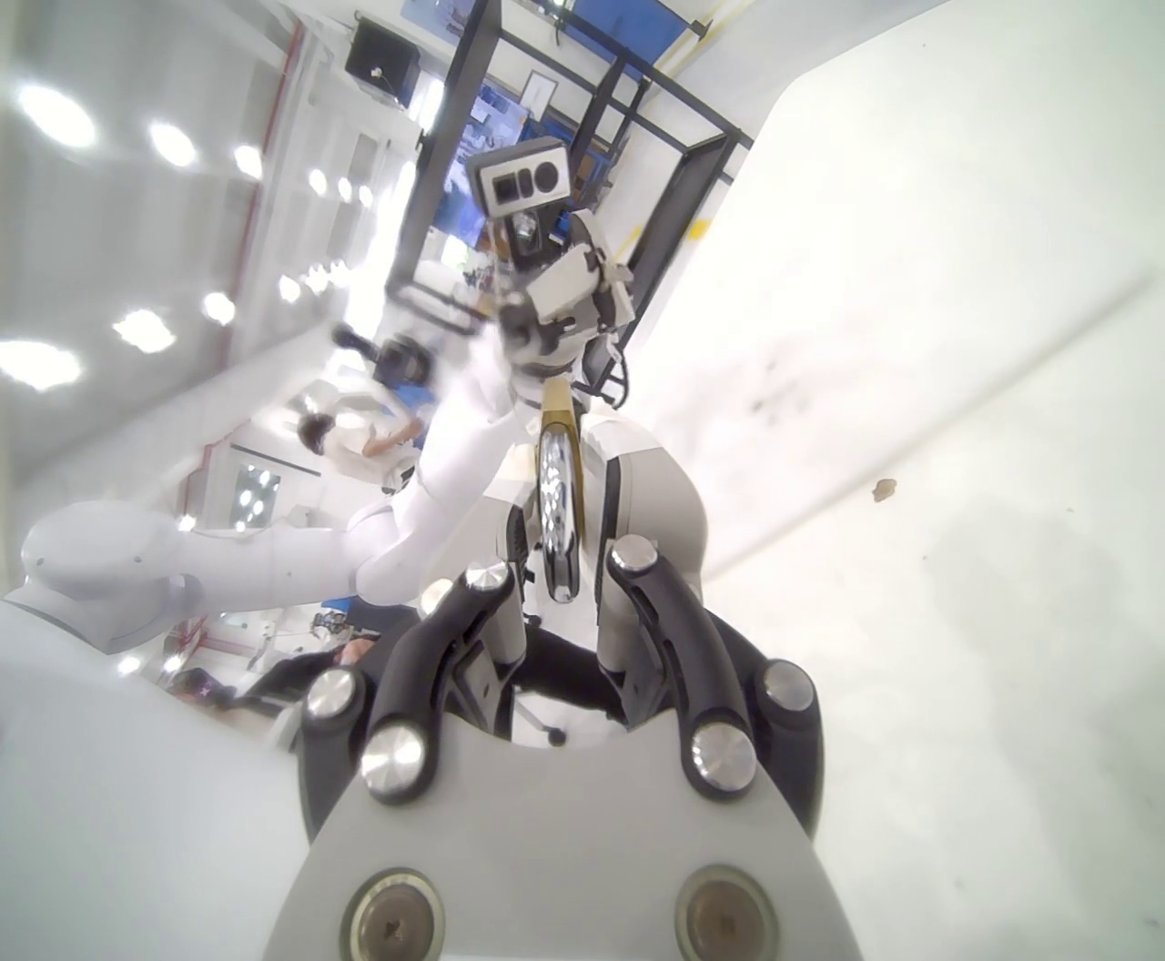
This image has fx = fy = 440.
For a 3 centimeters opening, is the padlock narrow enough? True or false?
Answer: true
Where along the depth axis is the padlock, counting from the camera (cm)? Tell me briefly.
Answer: 11.8 centimeters from the camera.
